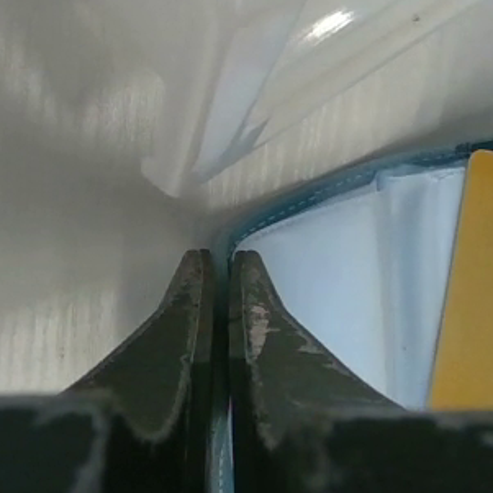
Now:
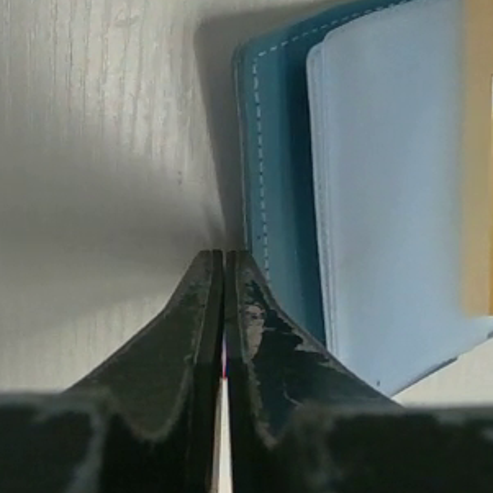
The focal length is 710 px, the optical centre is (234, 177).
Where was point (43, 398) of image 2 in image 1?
on the gripper
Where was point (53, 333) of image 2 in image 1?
out of view
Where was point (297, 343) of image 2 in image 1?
on the gripper
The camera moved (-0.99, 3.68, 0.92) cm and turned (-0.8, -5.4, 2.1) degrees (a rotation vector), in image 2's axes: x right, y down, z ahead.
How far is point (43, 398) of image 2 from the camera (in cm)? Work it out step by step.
In image 1: it moves with the camera, so can't triangulate
Depth by eye ≈ 3.4 cm
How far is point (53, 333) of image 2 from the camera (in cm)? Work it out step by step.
In image 1: out of view, so can't triangulate
Depth by eye ≈ 14.3 cm
